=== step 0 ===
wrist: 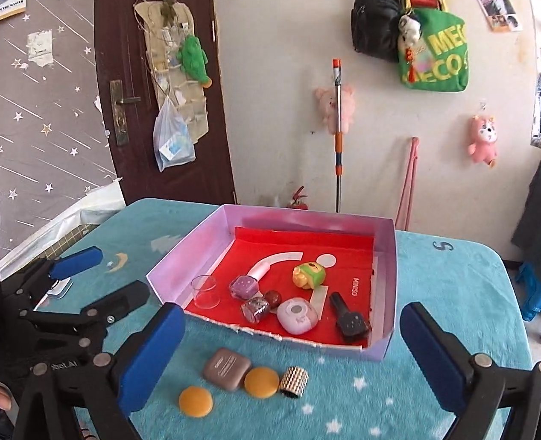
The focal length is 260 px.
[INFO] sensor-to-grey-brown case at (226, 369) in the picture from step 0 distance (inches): 9.9
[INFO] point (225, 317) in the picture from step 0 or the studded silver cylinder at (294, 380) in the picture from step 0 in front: studded silver cylinder at (294, 380) in the picture from step 0
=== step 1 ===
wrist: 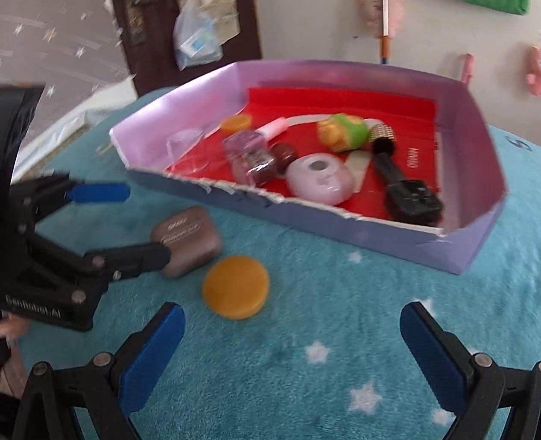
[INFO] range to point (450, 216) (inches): 6.2
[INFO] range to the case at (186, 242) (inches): 6.3
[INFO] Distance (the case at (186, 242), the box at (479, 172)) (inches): 7.8
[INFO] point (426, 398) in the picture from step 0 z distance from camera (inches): 7.5
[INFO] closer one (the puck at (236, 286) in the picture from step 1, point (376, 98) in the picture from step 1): puck at (236, 286) in the picture from step 1
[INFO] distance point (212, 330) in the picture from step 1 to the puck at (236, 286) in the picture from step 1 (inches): 1.2
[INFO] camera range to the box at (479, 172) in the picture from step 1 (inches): 5.2
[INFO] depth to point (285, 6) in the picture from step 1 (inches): 38.7
